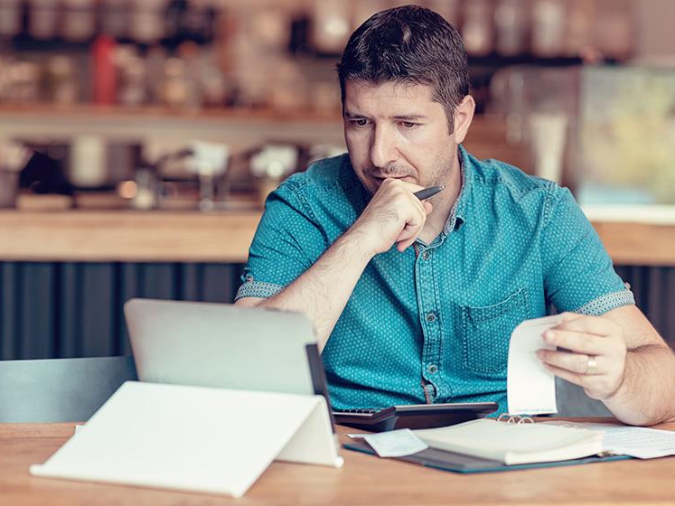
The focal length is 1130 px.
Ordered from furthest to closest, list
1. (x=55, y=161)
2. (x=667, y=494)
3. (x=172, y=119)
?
(x=172, y=119) → (x=55, y=161) → (x=667, y=494)

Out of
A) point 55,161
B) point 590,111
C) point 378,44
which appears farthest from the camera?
point 55,161

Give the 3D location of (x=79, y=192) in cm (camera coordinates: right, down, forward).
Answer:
(-99, -23, 433)

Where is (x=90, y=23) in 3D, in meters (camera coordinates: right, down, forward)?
(-1.23, -1.14, 5.65)

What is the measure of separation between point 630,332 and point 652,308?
1868 mm

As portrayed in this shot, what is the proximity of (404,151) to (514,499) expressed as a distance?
0.80 m

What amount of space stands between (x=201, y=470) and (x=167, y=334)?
0.66ft

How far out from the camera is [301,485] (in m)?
1.25

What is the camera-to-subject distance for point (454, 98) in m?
1.93

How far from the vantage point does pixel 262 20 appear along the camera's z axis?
591 centimetres

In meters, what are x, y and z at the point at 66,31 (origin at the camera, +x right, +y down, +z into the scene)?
(-1.35, -1.10, 5.64)

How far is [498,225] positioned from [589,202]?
1665 mm

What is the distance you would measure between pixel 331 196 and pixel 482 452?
0.79m

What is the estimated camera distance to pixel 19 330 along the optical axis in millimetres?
3535

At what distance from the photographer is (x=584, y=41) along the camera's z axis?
242 inches

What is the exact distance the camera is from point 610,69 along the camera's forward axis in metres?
3.47

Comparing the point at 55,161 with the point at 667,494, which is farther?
the point at 55,161

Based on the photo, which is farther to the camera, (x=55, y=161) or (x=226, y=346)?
(x=55, y=161)

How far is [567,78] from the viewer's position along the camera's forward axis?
3676 millimetres

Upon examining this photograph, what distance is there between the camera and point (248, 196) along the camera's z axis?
4.56 meters

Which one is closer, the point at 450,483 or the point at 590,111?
the point at 450,483

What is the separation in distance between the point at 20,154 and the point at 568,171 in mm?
1998

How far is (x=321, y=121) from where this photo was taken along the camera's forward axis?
5.61m
